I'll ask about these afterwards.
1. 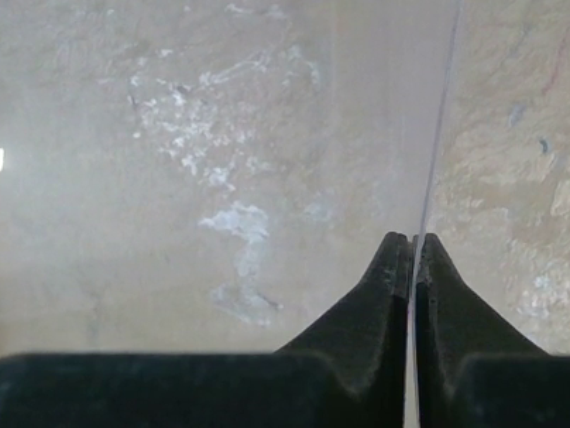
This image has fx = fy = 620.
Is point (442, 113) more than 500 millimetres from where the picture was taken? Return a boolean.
False
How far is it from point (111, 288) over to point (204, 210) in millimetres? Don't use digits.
Sixty-five millimetres
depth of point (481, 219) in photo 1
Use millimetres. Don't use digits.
Two hundred fifty-six millimetres
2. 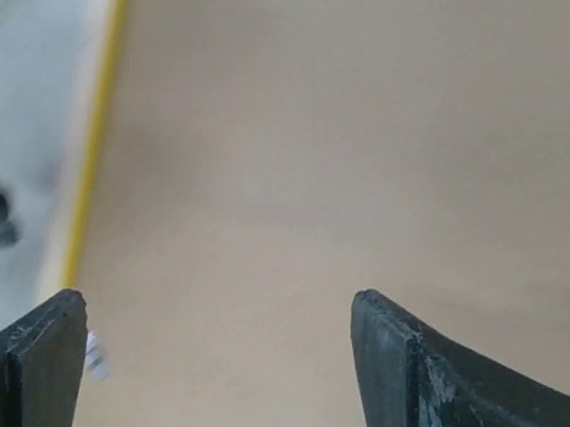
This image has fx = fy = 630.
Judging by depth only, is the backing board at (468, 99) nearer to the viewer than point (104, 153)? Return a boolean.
True
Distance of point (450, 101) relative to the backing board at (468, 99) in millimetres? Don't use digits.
Six millimetres
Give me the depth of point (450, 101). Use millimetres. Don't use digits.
Two hundred thirty-five millimetres
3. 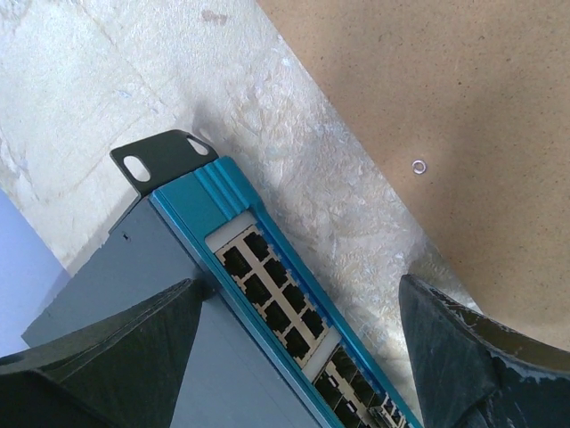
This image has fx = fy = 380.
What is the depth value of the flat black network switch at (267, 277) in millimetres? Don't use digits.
One hundred sixty-two millimetres
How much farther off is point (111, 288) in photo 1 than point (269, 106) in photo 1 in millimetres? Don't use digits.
Fifty millimetres
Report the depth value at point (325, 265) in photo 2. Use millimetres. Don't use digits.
Two hundred fifty millimetres
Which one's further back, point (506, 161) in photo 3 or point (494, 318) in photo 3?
Point (494, 318) in photo 3
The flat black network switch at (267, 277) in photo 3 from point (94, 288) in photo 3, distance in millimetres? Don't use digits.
One hundred four millimetres
